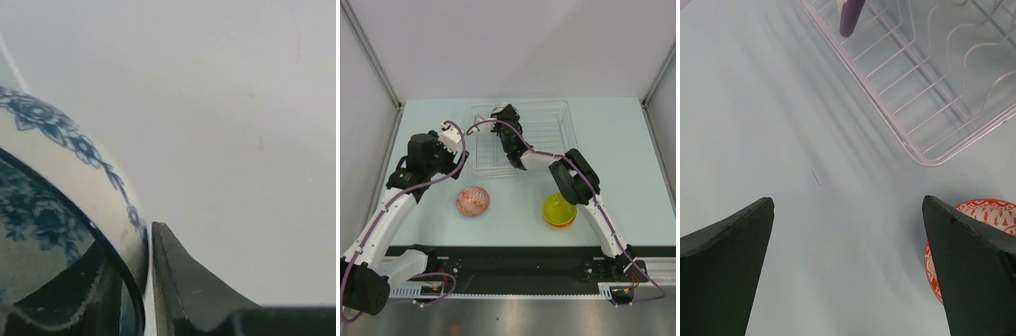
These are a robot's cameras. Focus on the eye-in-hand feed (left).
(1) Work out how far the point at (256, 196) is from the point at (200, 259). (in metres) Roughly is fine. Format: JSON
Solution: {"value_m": 0.10}
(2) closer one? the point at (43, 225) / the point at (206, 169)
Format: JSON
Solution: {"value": "point at (43, 225)"}
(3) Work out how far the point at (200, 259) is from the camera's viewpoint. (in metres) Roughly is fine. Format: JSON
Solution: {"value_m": 0.44}
